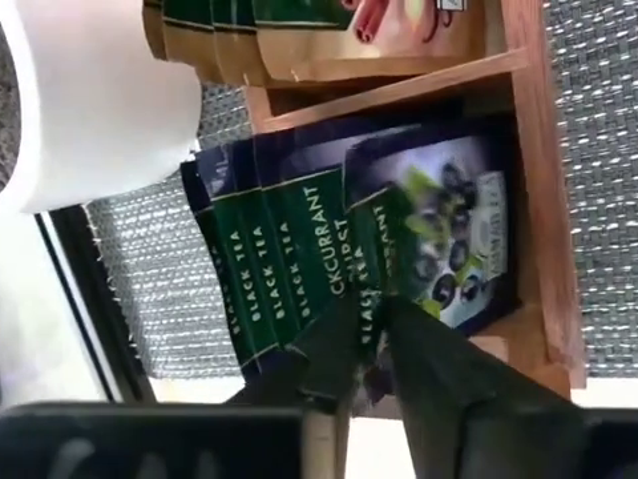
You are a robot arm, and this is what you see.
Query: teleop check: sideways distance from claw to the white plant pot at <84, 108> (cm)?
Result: 9.3 centimeters to the left.
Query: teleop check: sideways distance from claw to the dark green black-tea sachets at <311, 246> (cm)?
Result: 1.7 centimeters to the left.
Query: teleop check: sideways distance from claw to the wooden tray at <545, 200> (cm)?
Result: 3.7 centimeters to the right.
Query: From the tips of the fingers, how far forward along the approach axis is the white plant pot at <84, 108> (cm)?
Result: 4.8 centimeters.
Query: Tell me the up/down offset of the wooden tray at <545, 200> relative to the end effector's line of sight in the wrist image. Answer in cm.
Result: 3.1 centimeters up.
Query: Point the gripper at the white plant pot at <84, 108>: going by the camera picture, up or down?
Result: Up.
